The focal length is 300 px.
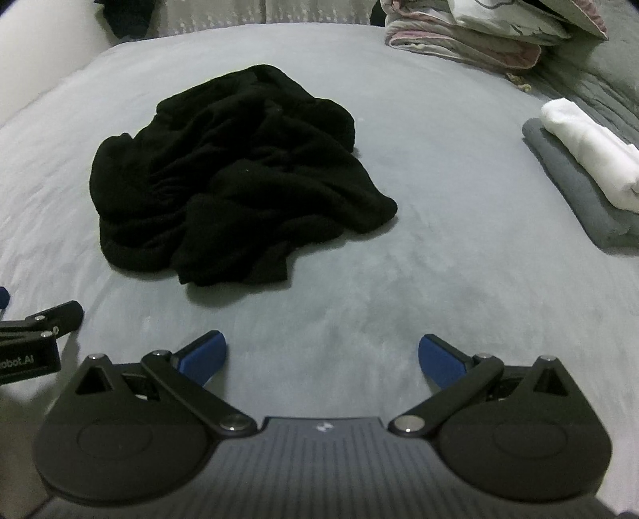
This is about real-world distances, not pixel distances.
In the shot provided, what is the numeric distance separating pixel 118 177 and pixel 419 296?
195mm

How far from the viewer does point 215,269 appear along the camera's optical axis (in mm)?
153

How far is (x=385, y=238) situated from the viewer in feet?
0.61

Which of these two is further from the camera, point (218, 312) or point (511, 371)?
point (218, 312)

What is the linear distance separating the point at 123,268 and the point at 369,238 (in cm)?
16.5

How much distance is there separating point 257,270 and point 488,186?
21.1cm

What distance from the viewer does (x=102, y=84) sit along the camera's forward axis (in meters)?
0.50

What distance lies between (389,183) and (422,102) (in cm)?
21.6

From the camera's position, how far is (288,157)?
18.0 centimetres

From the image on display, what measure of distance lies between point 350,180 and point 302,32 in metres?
0.89

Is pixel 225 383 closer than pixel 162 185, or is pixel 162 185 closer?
pixel 225 383

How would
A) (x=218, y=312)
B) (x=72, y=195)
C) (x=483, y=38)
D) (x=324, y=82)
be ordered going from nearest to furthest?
(x=218, y=312) → (x=72, y=195) → (x=324, y=82) → (x=483, y=38)

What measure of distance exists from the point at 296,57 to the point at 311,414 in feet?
1.97

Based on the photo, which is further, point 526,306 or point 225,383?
point 526,306

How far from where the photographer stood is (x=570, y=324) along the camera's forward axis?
14.3 cm

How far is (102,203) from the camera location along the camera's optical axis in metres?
0.15

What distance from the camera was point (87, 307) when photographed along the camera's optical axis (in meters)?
0.14

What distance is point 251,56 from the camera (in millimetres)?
502

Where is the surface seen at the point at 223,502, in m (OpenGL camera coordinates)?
(-0.016, -0.038, -0.034)

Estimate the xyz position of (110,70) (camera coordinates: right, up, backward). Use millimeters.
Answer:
(-688, 628, -614)

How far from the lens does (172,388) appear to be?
2.69 inches

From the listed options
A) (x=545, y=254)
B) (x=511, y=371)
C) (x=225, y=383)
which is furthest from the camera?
(x=545, y=254)

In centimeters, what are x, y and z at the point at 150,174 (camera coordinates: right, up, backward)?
(-11.2, 5.8, -16.3)
